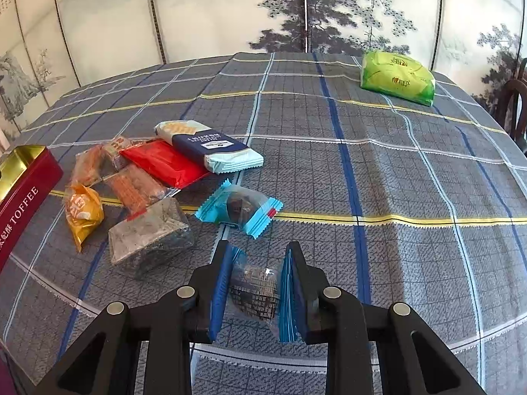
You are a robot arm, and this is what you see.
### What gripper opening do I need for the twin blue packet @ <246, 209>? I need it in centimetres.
Roughly 2.9 cm

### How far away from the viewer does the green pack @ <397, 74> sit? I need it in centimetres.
Roughly 30.6 cm

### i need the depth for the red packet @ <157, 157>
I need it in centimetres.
Roughly 21.0 cm

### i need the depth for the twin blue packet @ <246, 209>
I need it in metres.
Roughly 0.163 m

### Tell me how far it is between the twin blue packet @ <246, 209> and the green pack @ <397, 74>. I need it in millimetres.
Roughly 343 mm

